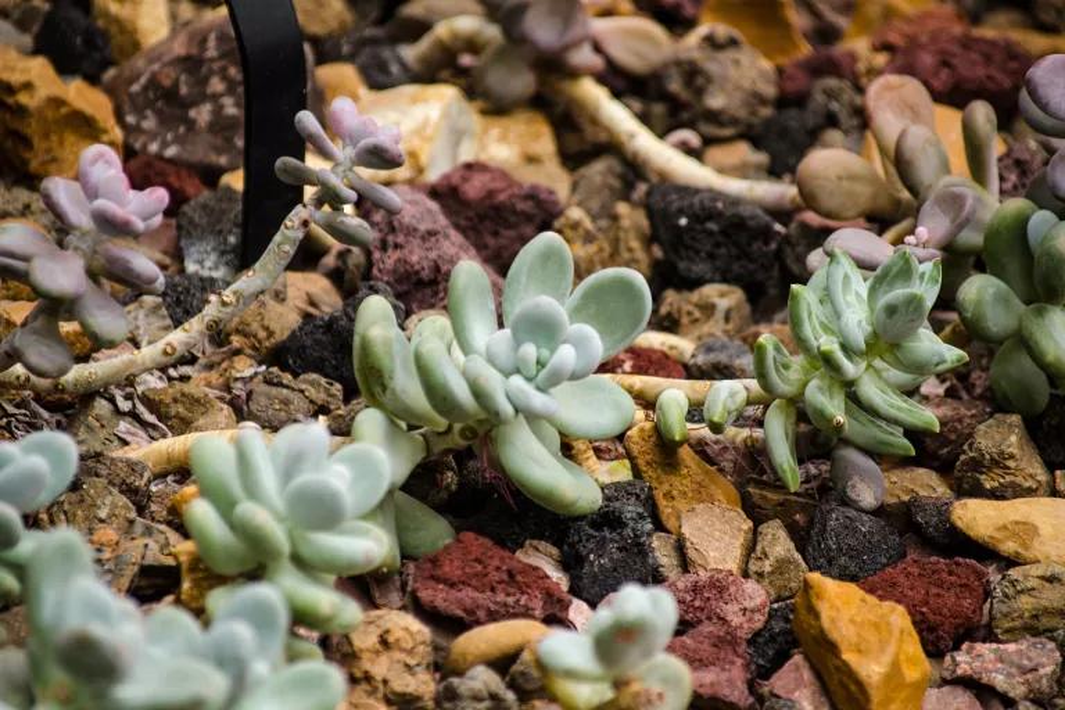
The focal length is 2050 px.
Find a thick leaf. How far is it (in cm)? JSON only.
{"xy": [612, 307], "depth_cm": 51.2}
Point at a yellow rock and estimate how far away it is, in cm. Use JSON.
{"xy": [425, 128], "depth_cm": 70.8}
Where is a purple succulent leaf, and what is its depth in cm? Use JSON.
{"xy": [40, 345], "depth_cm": 50.2}
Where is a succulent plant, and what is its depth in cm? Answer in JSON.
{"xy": [512, 368], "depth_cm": 49.5}
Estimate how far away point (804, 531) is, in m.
0.549
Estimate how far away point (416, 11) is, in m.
0.793
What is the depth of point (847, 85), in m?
0.764
